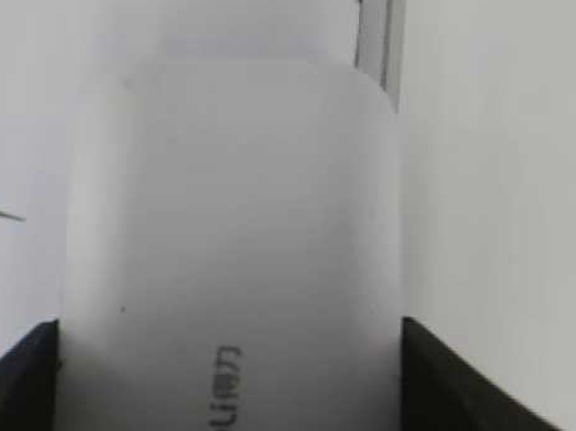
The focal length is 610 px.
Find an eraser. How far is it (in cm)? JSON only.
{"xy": [227, 204], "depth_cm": 10.7}
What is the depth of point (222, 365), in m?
0.104
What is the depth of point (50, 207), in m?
0.239
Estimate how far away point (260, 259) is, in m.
0.106
